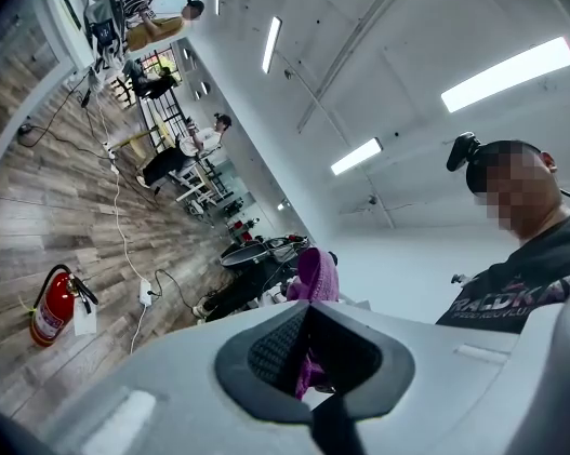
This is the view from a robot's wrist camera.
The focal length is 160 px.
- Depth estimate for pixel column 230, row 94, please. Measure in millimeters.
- 3507 mm.
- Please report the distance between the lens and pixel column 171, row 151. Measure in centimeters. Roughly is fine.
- 197 cm.
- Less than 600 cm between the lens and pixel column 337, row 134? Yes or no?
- Yes.
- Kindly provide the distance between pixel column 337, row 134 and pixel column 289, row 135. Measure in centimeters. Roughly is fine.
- 149 cm.
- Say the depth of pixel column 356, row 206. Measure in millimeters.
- 3472 mm.
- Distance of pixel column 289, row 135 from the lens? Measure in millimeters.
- 3867 mm.
